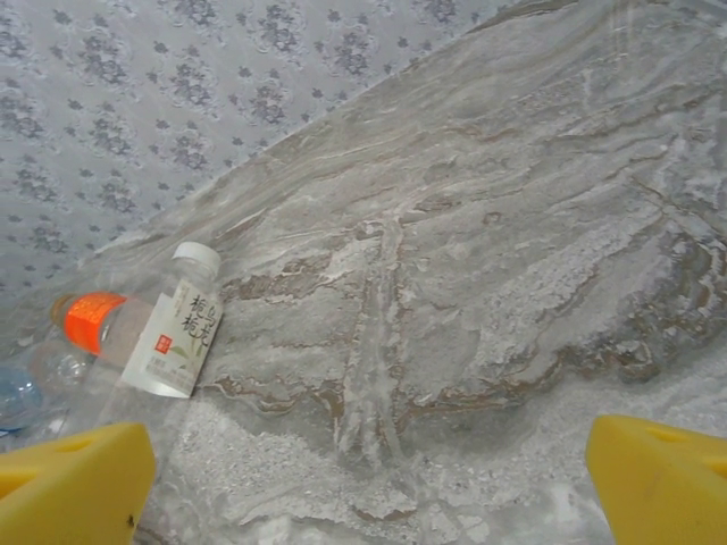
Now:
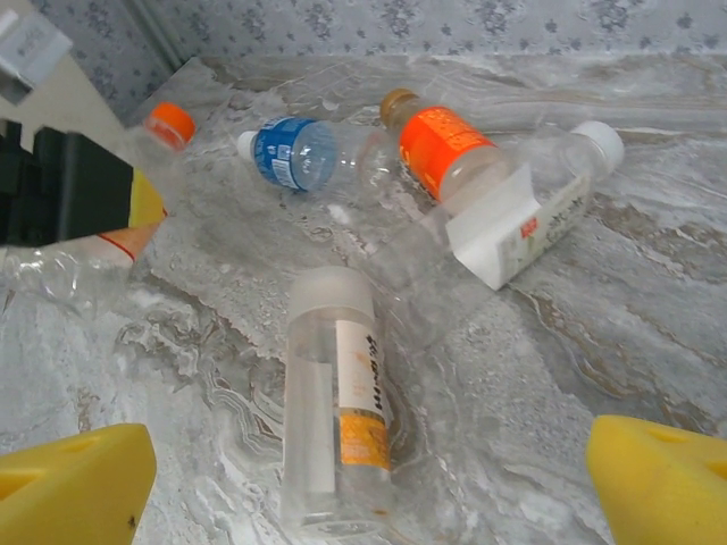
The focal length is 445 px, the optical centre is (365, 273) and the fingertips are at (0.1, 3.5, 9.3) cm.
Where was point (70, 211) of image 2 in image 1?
out of view
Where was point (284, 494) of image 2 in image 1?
out of view
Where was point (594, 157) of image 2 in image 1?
[190, 267]
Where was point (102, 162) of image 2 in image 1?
out of view
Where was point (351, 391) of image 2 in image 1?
out of view
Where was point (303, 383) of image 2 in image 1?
out of view
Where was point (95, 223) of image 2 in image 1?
out of view
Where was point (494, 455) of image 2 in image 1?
[231, 521]
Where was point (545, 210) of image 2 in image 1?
[168, 325]
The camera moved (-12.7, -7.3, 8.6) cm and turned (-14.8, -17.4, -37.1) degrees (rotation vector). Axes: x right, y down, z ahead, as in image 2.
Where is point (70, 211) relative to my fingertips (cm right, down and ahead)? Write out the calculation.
Same point in image 1: out of view, so can't triangulate
Depth by eye ≈ 22.6 cm
Right of the camera = (x - centre x) · depth / focal length = (70 - 365) · 22.6 / 445 = -15.0 cm
Down from the camera = (y - centre y) · depth / focal length = (211 - 273) · 22.6 / 445 = -3.1 cm
From the fingertips = (right, down, depth) - fingertips = (-15.0, -3.1, 22.6) - (0.1, 3.5, 9.3) = (-15.1, -6.6, 13.3) cm
Between the fingers? no
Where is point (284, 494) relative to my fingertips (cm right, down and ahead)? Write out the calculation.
Same point in image 1: out of view, so can't triangulate
Depth by eye ≈ 22.1 cm
Right of the camera = (x - centre x) · depth / focal length = (284 - 365) · 22.1 / 445 = -4.0 cm
Down from the camera = (y - centre y) · depth / focal length = (494 - 273) · 22.1 / 445 = 11.0 cm
From the fingertips = (right, down, depth) - fingertips = (-4.0, 11.0, 22.1) - (0.1, 3.5, 9.3) = (-4.1, 7.5, 12.8) cm
Between the fingers? no
